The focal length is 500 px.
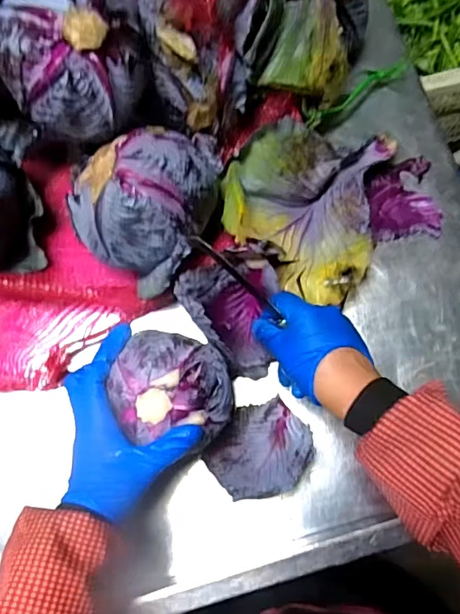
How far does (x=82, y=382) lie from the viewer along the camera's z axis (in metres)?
0.41

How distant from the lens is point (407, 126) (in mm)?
541

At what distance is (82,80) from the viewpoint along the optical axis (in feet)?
1.28

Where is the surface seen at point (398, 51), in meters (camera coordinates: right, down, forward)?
(0.181, -0.272, 0.550)

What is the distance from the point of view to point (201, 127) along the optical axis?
0.50 m

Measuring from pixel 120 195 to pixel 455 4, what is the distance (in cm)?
76.9

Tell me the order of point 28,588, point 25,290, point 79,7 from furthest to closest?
point 25,290
point 79,7
point 28,588

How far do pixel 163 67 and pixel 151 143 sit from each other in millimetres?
87

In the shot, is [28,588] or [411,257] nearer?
[28,588]

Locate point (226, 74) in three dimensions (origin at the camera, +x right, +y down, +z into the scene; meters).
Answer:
(-0.003, -0.221, 0.490)

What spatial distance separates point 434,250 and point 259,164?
0.642 feet

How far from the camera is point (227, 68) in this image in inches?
19.27

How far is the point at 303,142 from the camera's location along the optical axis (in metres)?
0.48

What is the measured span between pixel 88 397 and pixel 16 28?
11.20 inches

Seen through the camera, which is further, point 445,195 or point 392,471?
point 445,195

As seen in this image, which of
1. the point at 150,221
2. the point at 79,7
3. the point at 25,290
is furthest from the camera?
the point at 25,290

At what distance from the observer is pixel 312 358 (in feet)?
1.32

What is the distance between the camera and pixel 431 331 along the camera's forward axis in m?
0.49

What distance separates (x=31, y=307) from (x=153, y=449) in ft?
0.76

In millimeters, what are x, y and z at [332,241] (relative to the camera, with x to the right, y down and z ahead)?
(101, -64, 495)

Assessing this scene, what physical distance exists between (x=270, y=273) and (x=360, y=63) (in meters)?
0.27

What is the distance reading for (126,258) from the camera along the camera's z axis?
0.46 m

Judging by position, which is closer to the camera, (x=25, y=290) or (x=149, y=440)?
(x=149, y=440)
